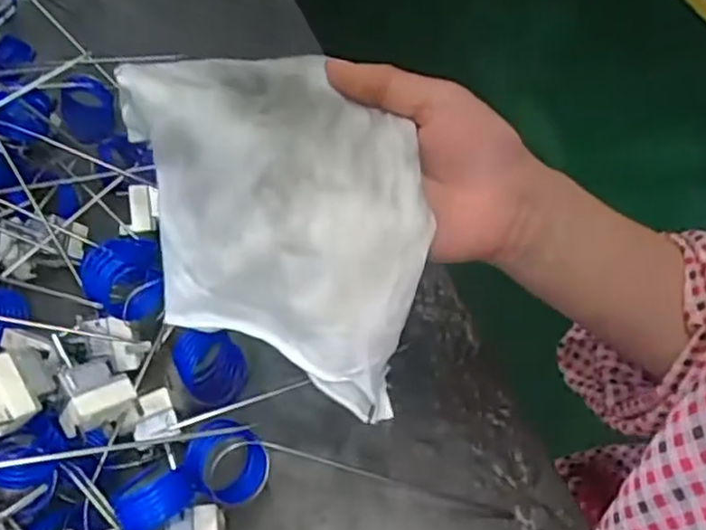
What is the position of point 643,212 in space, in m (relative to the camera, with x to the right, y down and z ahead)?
(0.632, -0.115, 1.583)

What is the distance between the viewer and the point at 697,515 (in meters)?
0.242

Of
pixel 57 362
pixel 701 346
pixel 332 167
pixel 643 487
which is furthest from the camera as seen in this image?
pixel 57 362

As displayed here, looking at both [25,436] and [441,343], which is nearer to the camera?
[25,436]

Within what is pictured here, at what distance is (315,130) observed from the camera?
30.3 cm

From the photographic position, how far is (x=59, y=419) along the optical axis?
1.250ft

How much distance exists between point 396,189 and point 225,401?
0.202m

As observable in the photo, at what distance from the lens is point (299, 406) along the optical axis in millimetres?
444

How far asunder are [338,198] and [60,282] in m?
0.281

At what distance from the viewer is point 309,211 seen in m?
0.298

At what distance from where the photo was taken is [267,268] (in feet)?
1.023

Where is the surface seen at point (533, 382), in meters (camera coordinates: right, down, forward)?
(0.214, 0.139, 0.851)

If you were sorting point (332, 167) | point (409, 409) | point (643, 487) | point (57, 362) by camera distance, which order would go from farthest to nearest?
point (409, 409)
point (57, 362)
point (332, 167)
point (643, 487)

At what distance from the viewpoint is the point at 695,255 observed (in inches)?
14.46

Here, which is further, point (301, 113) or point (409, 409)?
point (409, 409)

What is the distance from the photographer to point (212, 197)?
0.992 ft

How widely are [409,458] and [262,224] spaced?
0.196m

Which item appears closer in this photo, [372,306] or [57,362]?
[372,306]

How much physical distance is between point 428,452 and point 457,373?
5.6cm

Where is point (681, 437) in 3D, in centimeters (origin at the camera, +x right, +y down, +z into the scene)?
(11.1, 5.9, 24.6)

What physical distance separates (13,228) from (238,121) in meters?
0.239

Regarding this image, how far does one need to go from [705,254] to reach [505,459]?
0.529 ft

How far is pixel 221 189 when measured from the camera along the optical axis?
0.299m
